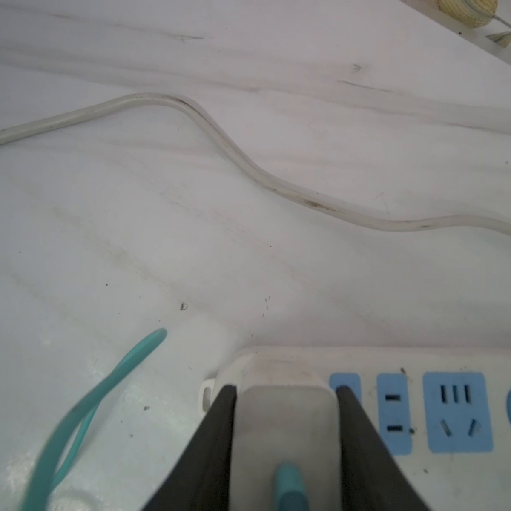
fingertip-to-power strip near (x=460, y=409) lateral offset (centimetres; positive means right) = 8.8
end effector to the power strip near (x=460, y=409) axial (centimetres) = 3.3
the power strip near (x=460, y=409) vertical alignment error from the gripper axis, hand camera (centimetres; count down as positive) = 4.6
